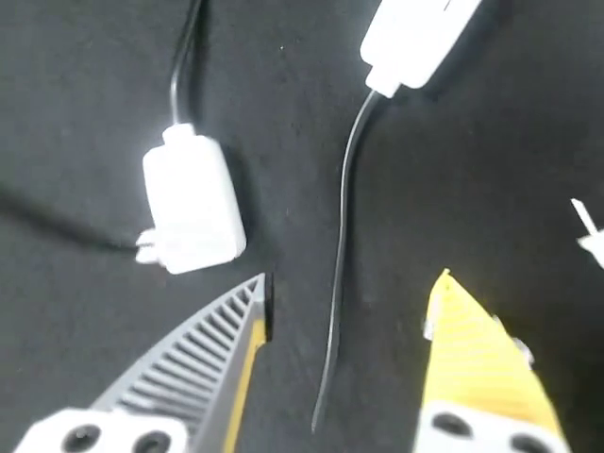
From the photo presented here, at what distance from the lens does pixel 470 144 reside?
16.9cm

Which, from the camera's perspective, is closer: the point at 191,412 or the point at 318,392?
the point at 191,412

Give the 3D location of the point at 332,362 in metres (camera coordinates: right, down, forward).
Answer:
(0.017, 0.059, 0.180)

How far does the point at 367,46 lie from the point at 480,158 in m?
0.061

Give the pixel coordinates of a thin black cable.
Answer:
(342, 237)

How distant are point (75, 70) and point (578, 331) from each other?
0.762ft

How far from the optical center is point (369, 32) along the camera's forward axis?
0.521 feet

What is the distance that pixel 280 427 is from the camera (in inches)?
7.28

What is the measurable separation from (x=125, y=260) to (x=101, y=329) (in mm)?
33

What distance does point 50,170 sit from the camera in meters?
0.188

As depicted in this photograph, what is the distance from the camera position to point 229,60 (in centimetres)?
17.7

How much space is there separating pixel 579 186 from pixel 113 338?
0.201 meters

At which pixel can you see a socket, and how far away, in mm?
(193, 209), 157 mm

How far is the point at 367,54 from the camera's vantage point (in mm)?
160

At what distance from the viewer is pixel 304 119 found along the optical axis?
0.175 m

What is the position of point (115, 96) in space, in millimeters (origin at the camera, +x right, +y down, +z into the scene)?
(-75, -53, 183)

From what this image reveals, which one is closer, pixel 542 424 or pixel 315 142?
pixel 542 424

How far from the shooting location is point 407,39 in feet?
0.493
